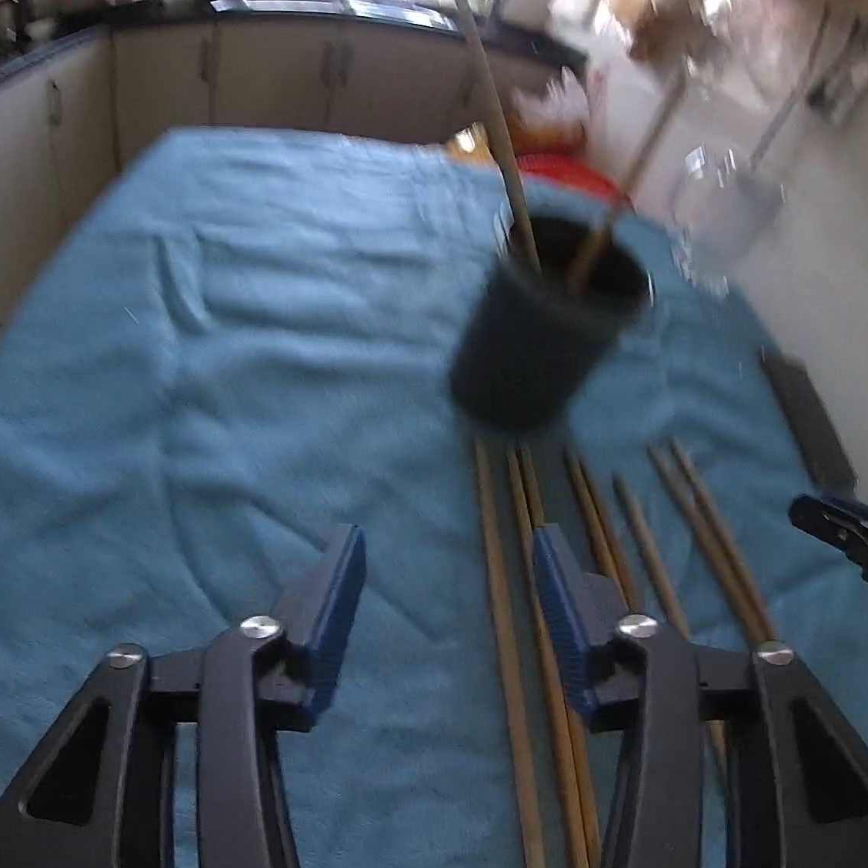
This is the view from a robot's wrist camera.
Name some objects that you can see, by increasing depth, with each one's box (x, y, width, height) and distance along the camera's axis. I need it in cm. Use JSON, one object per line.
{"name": "wooden chopstick", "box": [613, 475, 113, 311], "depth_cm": 22.0}
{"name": "wooden chopstick", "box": [564, 447, 71, 165], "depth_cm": 22.3}
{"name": "wooden chopstick", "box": [647, 445, 119, 200], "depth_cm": 24.3}
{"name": "wooden chopstick", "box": [669, 439, 108, 202], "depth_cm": 27.0}
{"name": "black rectangular object", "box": [760, 349, 97, 147], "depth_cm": 33.9}
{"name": "white kitchen cabinet", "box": [114, 25, 100, 142], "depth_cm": 93.8}
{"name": "white kitchen cabinet", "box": [213, 18, 131, 113], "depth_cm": 103.3}
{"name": "clear plastic bag", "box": [509, 67, 81, 88], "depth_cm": 103.9}
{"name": "white kitchen cabinet", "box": [329, 24, 139, 120], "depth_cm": 111.8}

